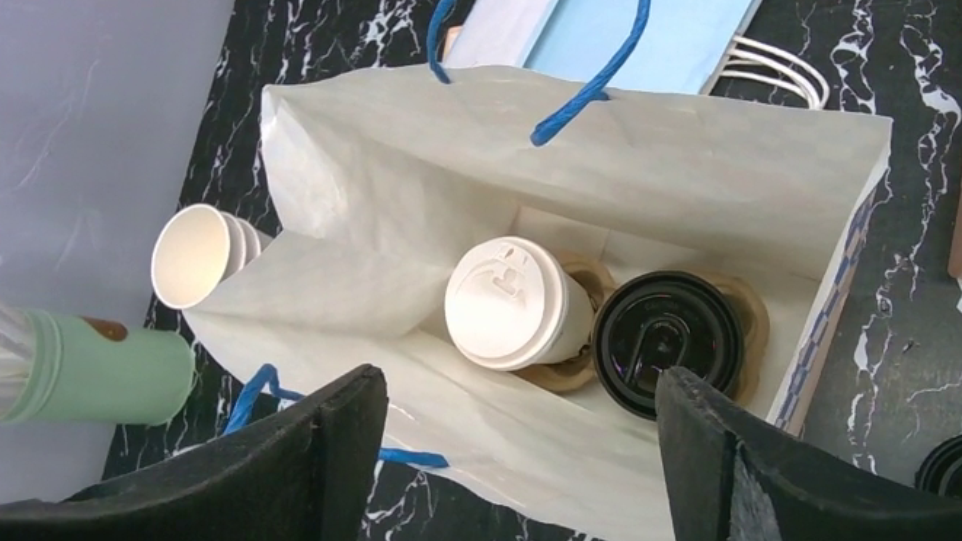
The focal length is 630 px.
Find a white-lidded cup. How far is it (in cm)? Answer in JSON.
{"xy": [508, 298], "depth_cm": 40.9}
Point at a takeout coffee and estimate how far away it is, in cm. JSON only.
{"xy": [667, 341], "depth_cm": 36.1}
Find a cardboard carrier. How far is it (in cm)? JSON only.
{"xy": [562, 378], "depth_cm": 47.0}
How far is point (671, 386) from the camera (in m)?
0.13
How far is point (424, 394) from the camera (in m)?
0.36
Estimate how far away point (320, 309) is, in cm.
36.2
